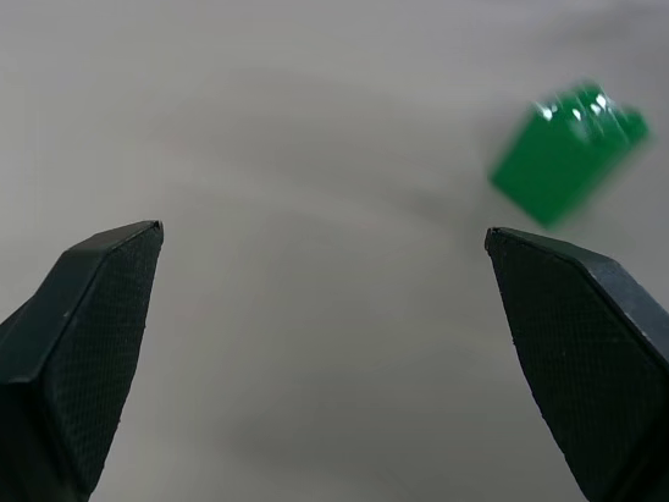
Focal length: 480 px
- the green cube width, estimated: 35 mm
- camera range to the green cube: 170 mm
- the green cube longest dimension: 50 mm
